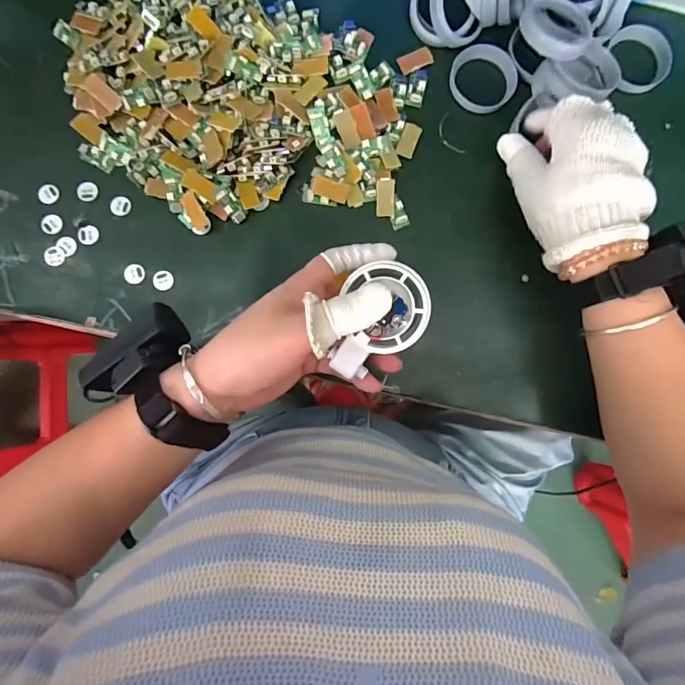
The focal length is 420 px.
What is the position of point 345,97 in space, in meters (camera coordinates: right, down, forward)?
(0.002, -0.213, 0.366)

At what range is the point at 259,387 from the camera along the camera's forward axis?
262mm

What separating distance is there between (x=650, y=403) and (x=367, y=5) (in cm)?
41.4

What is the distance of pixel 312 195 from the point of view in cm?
36.3

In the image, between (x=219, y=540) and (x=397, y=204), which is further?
(x=397, y=204)

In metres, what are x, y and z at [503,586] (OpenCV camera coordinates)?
(0.080, 0.122, 0.210)

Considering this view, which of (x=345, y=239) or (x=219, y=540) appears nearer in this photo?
(x=219, y=540)

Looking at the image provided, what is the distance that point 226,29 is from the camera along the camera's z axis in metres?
0.372

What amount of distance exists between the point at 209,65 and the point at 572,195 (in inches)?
12.53

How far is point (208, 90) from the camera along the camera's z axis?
36.2 centimetres

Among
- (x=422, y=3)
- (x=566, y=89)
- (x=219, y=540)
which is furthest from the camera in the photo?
(x=422, y=3)

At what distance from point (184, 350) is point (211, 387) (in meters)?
0.037

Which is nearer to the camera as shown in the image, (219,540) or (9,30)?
(219,540)

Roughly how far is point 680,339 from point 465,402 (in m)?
0.153

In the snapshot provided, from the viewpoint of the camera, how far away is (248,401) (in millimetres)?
279

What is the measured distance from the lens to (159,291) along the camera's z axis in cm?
36.1

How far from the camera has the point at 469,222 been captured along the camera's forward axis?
0.374 m

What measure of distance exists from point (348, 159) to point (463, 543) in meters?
0.308

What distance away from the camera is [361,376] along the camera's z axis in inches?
11.53

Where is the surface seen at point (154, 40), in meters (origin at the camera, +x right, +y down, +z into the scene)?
(-0.164, -0.264, 0.367)

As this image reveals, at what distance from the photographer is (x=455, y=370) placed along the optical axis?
0.360 m

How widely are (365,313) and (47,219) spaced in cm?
30.9

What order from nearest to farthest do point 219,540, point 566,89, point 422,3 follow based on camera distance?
point 219,540, point 566,89, point 422,3
